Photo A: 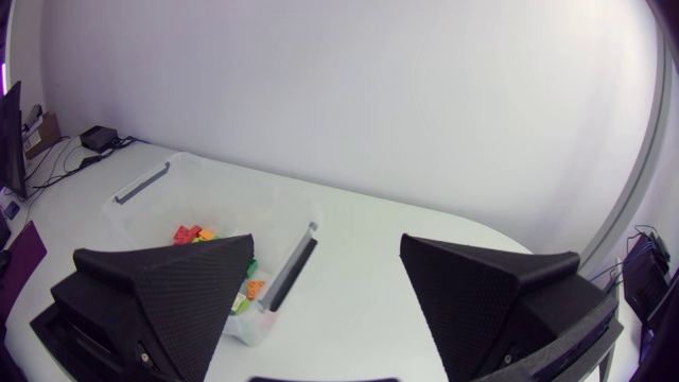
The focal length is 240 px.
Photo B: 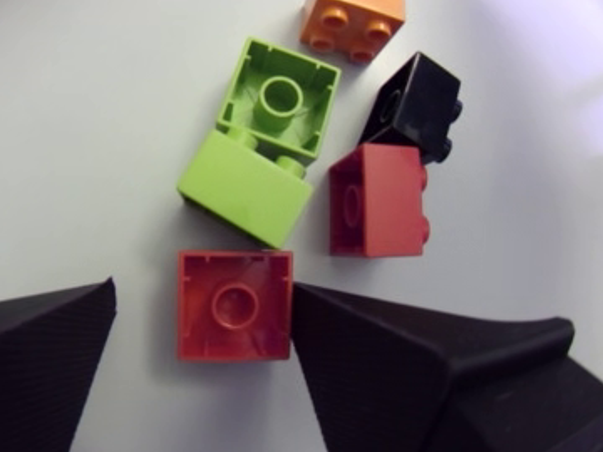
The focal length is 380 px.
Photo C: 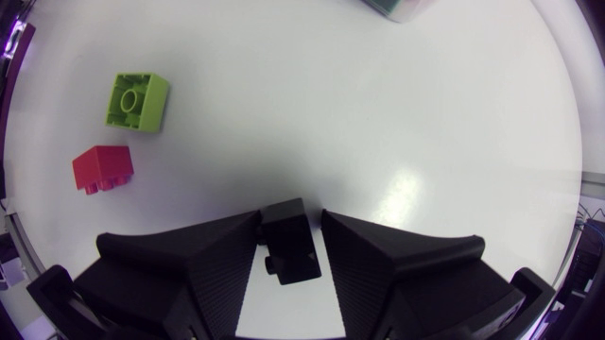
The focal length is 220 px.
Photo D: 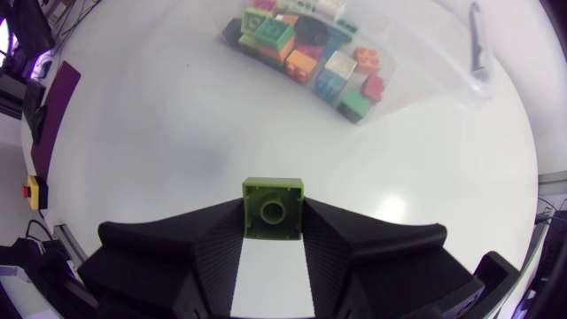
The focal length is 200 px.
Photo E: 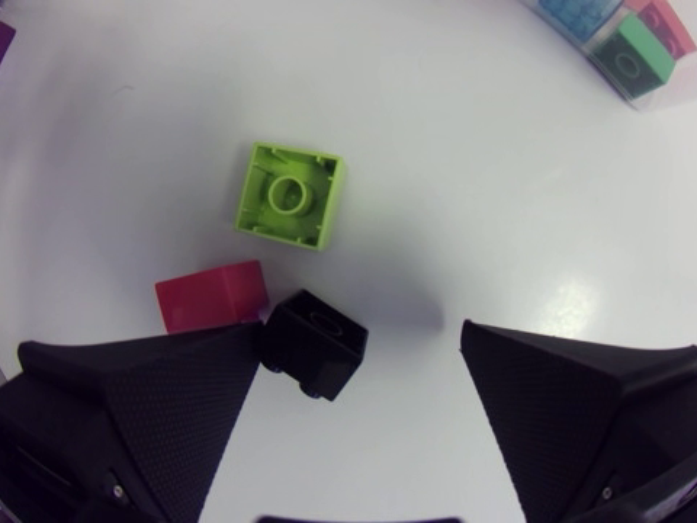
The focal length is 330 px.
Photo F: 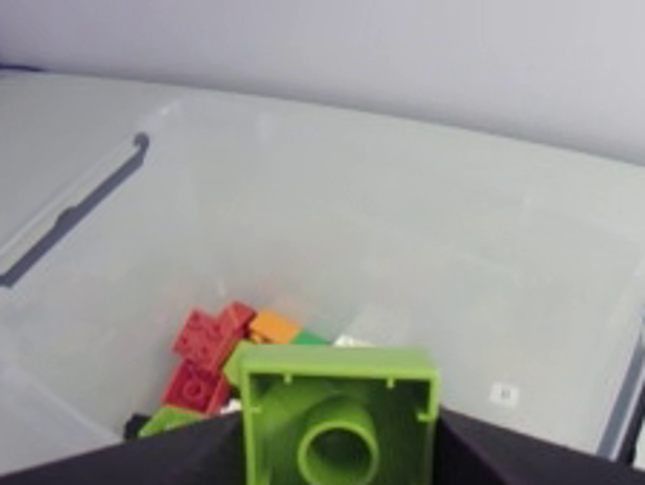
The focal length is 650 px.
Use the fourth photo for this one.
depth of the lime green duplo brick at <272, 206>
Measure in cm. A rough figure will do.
10cm

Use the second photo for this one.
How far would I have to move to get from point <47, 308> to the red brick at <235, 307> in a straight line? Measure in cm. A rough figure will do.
5cm

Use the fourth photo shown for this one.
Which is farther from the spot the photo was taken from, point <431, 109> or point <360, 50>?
Point <431, 109>

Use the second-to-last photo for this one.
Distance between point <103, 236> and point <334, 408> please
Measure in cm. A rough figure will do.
15cm

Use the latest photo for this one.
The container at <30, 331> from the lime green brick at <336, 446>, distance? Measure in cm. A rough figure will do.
26cm

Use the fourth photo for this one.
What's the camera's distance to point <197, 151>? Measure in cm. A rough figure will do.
24cm

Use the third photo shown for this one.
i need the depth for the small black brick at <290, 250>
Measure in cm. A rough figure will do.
10cm

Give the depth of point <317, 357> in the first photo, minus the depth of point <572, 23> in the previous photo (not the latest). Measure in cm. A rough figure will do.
19cm

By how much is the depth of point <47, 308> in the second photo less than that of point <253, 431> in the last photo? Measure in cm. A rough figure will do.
4cm

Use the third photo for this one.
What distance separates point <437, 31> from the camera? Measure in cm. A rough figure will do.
11cm

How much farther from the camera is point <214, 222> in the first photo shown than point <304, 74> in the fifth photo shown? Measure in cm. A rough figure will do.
27cm

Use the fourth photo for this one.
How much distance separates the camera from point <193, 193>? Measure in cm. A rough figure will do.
23cm

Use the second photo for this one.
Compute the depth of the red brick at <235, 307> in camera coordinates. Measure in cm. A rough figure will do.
10cm

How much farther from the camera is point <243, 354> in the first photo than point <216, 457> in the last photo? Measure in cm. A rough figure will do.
18cm

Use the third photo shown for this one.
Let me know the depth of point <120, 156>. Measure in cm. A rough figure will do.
10cm

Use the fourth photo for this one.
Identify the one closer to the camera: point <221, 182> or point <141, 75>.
Point <221, 182>

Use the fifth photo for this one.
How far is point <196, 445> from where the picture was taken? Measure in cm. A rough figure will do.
6cm

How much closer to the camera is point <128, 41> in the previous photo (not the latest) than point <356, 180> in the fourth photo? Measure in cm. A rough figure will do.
9cm

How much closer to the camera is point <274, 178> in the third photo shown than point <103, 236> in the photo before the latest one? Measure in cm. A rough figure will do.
3cm

